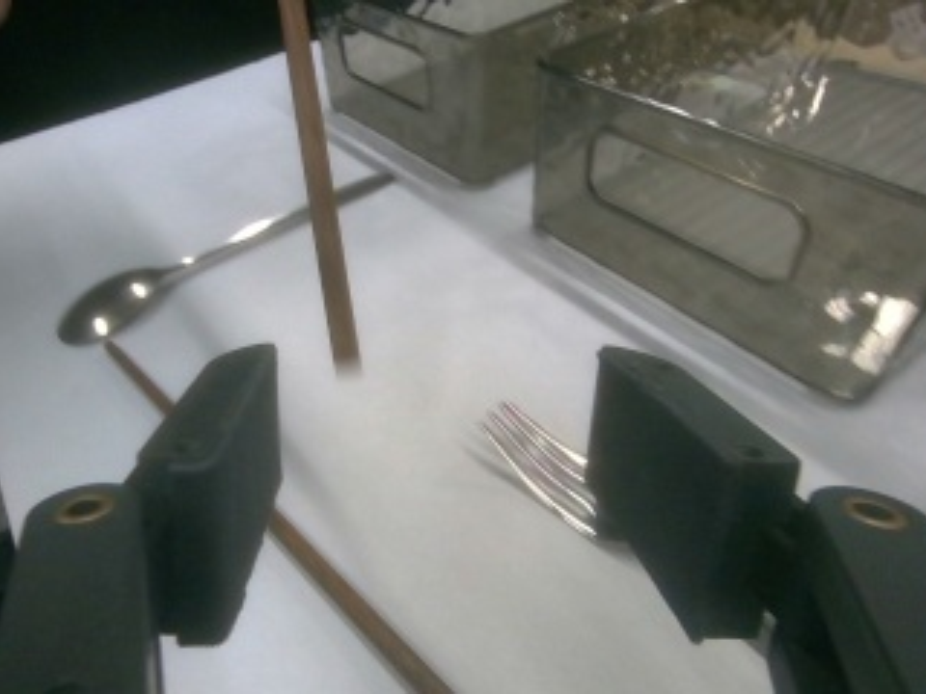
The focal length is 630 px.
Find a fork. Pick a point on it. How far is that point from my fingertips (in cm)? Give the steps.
Where the fingertips would meet: pixel (428, 383), depth ≈ 11.2 cm
Fork: pixel (551, 467), depth ≈ 20.3 cm
Ahead = object depth − fingertip depth = 20.3 − 11.2 = 9.1 cm
Right of the fingertips ≈ 4.7 cm
Down from the fingertips ≈ 3.2 cm
Total distance = √(ahead² + right² + down²) = √(9.1² + 4.7² + 3.2²) = 10.7 cm
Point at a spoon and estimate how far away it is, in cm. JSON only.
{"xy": [120, 296], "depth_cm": 28.4}
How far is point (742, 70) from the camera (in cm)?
33.4
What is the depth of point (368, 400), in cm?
23.1
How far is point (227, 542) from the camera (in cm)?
7.2
